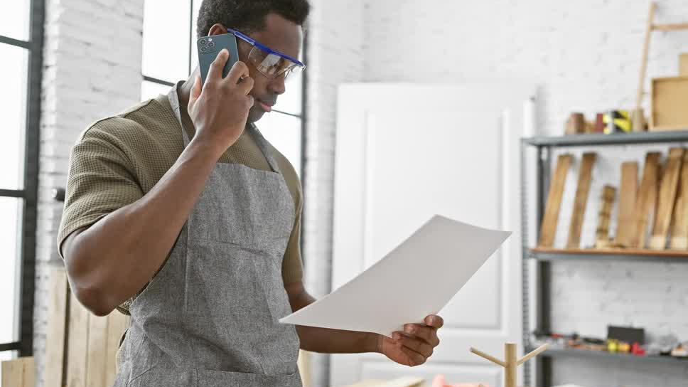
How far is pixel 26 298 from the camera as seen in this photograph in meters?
2.85

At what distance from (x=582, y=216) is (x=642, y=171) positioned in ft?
1.41

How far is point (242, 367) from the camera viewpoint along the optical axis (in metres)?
1.34

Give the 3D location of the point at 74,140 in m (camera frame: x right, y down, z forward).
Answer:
(-1.04, -0.20, 2.90)

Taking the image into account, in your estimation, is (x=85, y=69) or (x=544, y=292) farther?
(x=544, y=292)

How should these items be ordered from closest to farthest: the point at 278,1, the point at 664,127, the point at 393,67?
the point at 278,1 < the point at 664,127 < the point at 393,67

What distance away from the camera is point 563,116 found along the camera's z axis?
175 inches

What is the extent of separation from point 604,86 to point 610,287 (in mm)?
1155

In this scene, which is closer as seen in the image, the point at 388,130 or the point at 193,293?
the point at 193,293

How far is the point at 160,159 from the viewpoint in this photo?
1315 millimetres

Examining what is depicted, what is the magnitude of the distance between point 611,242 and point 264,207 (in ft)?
9.64

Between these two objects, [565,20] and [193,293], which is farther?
[565,20]

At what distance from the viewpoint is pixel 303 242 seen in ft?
15.1

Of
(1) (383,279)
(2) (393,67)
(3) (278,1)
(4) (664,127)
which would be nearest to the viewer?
(1) (383,279)

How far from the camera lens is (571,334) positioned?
4248 mm

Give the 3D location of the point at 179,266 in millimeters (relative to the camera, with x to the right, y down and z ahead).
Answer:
(-285, 126, 1303)

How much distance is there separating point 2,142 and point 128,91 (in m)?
0.56

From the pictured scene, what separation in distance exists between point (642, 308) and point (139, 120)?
11.7 ft

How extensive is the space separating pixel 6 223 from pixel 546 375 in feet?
9.92

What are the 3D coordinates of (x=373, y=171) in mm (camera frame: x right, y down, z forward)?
(177, -130, 4500)

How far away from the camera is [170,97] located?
1.44 m

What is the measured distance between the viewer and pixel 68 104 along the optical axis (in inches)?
114

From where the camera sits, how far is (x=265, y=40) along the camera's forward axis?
56.0 inches
